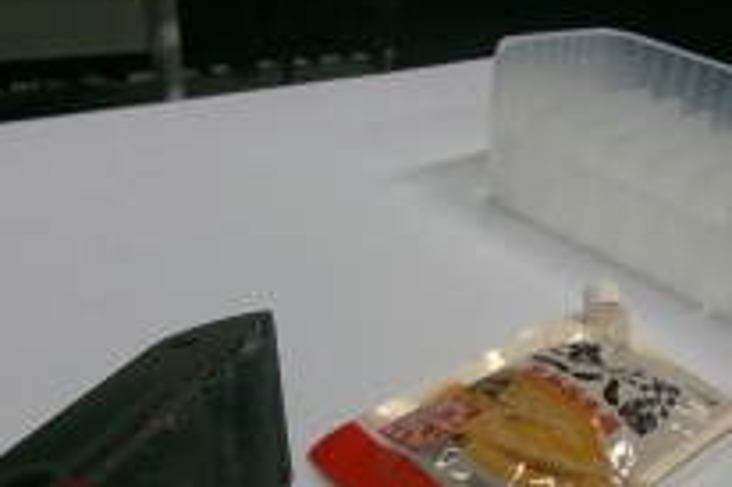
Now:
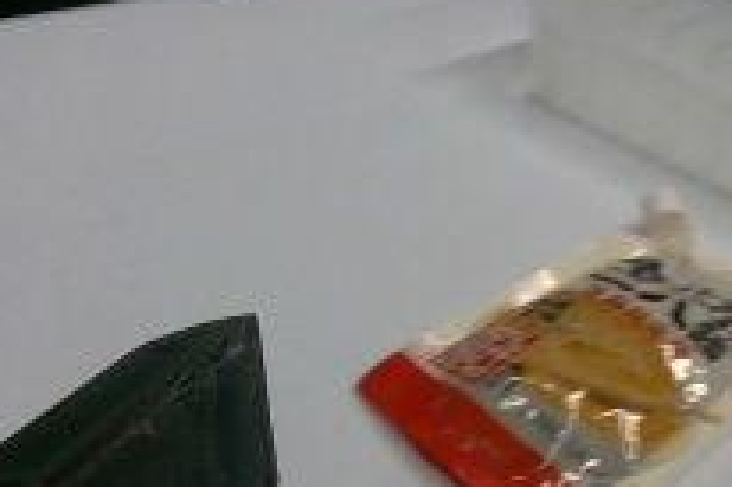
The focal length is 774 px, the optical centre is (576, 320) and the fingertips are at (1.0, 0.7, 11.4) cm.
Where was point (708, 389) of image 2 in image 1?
[637, 459]
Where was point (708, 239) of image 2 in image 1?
[643, 327]
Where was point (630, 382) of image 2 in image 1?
[563, 451]
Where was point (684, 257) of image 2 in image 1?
[620, 343]
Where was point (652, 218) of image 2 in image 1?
[591, 307]
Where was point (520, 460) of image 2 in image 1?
out of view
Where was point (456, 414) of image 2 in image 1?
[400, 478]
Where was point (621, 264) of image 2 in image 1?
[562, 348]
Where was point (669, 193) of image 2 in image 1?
[608, 286]
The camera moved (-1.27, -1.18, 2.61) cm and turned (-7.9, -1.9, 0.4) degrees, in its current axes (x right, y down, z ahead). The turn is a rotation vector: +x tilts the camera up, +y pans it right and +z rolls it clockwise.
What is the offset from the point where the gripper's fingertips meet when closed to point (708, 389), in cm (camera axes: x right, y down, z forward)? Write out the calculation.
Same point in image 1: (637, 459)
Lens distortion: small
Corrected for the turn = (637, 459) rotated by (7.9, 1.9, -0.4) degrees = (662, 351)
Parallax in x = 662 - 708 = -46 px
Pixels from centre = 662 - 576 = 86 px
Depth = (focal length * move right - pixels from centre * move ahead) / parallax = (774 * (-1.27) - 86 * 2.61) / (-46) = (-982.98 - 224.46) / (-46) = -1207.44 / (-46) = 26.2 cm
Right of the camera = (x - centre x) * depth / focal length = (708 - 576) * 26.2 / 774 = 4.5 cm
Down from the camera = (y - centre y) * depth / focal length = (389 - 320) * 26.2 / 774 = 2.3 cm
From the fingertips = (right, down, depth) - fingertips = (4.5, 2.3, 26.2) - (1.0, 0.7, 11.4) = (3.5, 1.6, 14.8) cm
If I closed now, would that point be between the fingertips? no
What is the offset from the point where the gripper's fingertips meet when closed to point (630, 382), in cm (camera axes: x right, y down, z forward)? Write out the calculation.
Same point in image 1: (563, 451)
Lens distortion: small
Corrected for the turn = (563, 451) rotated by (7.9, 1.9, -0.4) degrees = (589, 343)
Parallax in x = 589 - 630 = -41 px
Pixels from centre = 589 - 576 = 13 px
Depth = (focal length * move right - pixels from centre * move ahead) / parallax = (774 * (-1.27) - 13 * 2.61) / (-41) = (-982.98 - 33.93) / (-41) = -1016.91 / (-41) = 24.8 cm
Right of the camera = (x - centre x) * depth / focal length = (630 - 576) * 24.8 / 774 = 1.7 cm
Down from the camera = (y - centre y) * depth / focal length = (382 - 320) * 24.8 / 774 = 2.0 cm
From the fingertips = (right, down, depth) - fingertips = (1.7, 2.0, 24.8) - (1.0, 0.7, 11.4) = (0.7, 1.3, 13.4) cm
If I closed now, would that point be between the fingertips? no
